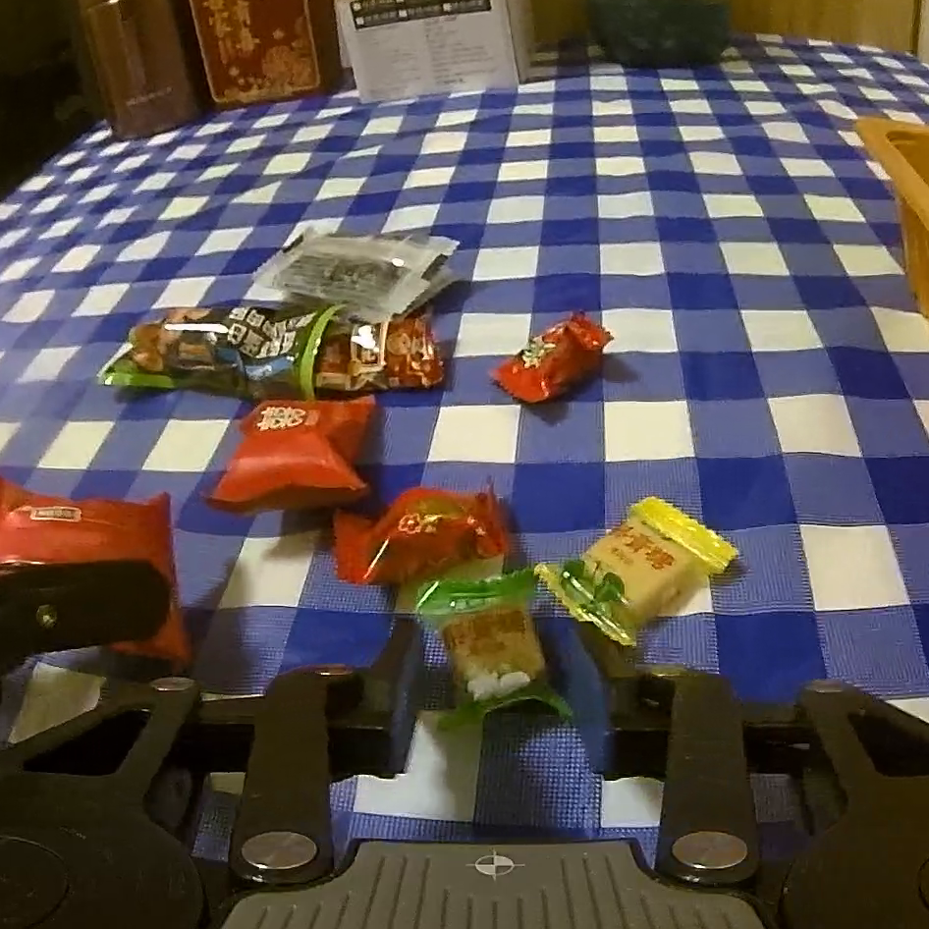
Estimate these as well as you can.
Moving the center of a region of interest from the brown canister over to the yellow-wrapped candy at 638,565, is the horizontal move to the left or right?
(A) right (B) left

A

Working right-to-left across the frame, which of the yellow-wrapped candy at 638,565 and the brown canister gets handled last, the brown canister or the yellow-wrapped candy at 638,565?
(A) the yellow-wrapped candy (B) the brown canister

B

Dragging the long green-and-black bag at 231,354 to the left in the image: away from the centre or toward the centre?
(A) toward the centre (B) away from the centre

B

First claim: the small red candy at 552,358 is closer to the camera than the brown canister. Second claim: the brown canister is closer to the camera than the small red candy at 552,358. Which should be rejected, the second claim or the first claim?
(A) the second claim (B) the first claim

A

